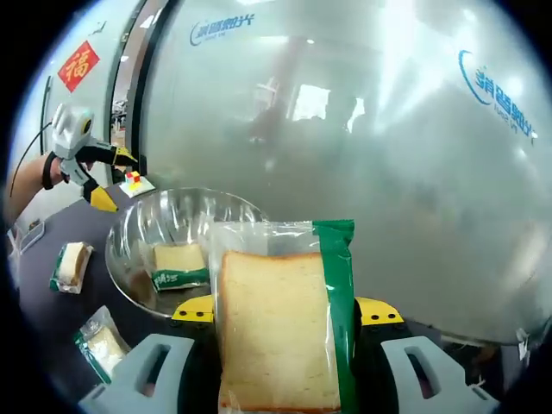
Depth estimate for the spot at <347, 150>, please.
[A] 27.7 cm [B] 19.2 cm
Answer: A
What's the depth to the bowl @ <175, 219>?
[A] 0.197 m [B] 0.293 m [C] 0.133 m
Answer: B
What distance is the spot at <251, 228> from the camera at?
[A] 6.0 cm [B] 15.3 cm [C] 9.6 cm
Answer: C
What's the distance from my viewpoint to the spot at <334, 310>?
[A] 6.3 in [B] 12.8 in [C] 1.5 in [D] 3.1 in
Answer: D
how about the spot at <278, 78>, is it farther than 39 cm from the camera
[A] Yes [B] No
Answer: B
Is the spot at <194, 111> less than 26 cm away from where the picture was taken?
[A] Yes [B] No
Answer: B
